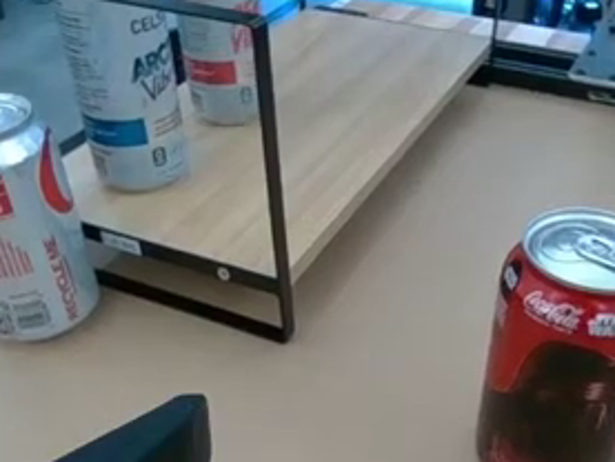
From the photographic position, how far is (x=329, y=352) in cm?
41.6

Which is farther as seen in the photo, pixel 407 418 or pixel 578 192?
pixel 578 192

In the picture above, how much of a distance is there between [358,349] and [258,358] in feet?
0.190

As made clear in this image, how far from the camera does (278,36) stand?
0.716m

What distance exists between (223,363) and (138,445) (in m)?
0.330

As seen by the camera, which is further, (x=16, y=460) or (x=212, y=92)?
(x=212, y=92)

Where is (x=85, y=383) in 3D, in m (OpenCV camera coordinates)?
(-0.121, 0.084, 0.401)

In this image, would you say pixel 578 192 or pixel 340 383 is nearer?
pixel 340 383

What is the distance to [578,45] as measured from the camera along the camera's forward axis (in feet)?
2.556

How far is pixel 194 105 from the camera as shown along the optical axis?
0.556 meters

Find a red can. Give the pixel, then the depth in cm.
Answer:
(573, 358), 26.1 cm

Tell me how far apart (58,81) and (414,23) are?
285.5cm

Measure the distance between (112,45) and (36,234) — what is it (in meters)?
0.113

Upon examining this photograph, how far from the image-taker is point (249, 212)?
447 mm

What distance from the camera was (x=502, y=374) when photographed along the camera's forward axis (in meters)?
0.291

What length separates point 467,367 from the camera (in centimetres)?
40.0

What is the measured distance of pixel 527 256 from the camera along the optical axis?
0.269 meters

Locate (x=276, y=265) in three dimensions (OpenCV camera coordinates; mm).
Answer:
(-16, 19, 387)
